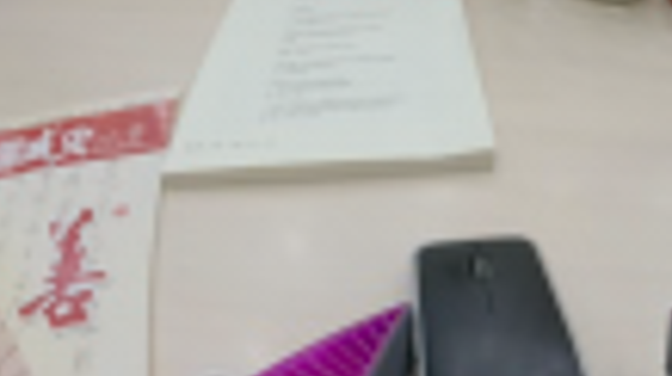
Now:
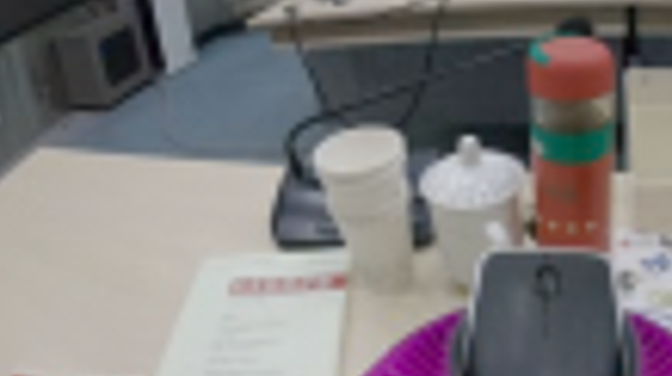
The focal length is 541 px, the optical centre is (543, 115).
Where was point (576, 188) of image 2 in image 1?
out of view
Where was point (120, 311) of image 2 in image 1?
[131, 28]
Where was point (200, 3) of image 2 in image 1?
out of view
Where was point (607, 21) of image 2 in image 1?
out of view
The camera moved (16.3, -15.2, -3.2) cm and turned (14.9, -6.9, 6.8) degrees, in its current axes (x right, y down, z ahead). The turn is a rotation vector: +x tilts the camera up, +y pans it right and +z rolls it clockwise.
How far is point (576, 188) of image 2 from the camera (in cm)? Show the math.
Match in image 1: out of view, so can't triangulate
Depth by eye: about 41.6 cm
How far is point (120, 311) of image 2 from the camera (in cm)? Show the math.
Match in image 1: (131, 28)
Lens distortion: too large to triangulate
Depth by eye: about 41.5 cm
